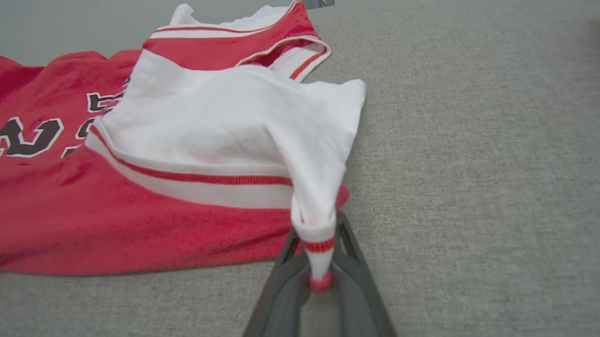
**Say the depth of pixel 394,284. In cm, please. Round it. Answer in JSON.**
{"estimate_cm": 9}

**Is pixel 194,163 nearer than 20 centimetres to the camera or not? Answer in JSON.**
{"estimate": true}

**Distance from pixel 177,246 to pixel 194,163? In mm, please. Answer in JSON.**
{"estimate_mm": 35}

